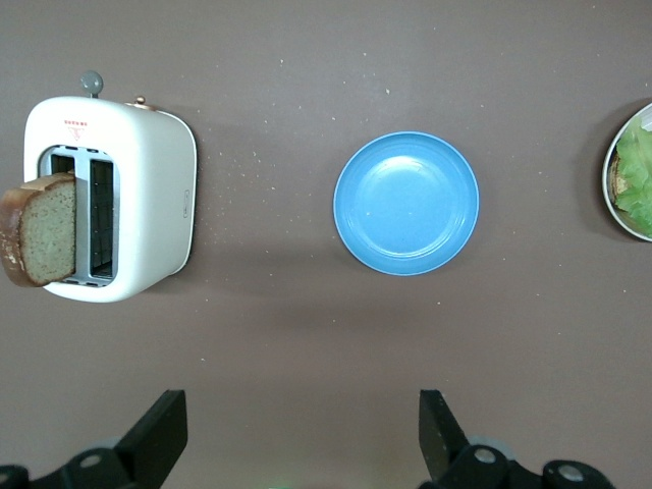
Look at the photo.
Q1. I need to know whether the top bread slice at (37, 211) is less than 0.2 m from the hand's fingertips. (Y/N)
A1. N

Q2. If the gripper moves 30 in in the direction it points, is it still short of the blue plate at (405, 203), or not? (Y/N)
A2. N

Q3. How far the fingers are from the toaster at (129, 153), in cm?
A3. 35.1

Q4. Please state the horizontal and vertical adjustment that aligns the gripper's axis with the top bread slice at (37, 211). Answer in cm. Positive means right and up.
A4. (-26.5, +7.9)

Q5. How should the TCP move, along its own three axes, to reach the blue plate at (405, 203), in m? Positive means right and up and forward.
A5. (+0.118, +0.092, +0.403)

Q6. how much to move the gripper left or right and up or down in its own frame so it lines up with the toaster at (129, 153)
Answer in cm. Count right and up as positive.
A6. (-19.7, +14.0)

